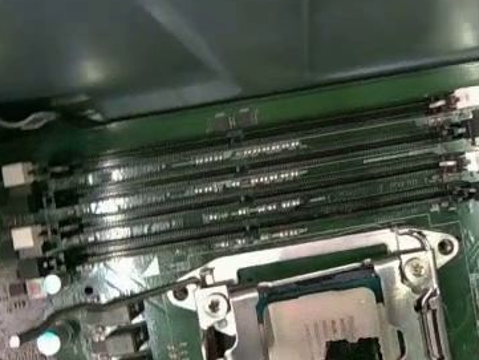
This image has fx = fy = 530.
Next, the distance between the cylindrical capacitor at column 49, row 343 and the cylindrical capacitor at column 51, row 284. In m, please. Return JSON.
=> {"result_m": 0.020}
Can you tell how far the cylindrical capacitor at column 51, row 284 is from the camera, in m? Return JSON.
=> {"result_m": 0.176}
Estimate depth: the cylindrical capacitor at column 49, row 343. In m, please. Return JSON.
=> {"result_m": 0.176}
